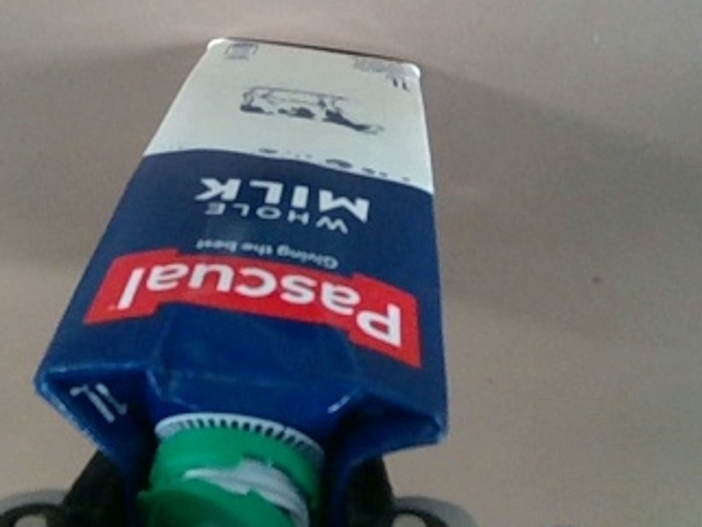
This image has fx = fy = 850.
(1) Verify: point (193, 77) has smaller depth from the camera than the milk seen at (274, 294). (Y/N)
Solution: N
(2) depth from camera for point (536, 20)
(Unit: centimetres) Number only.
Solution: 28.9
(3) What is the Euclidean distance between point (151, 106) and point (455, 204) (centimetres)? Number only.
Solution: 12.0
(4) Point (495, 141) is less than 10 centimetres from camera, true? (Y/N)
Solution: N
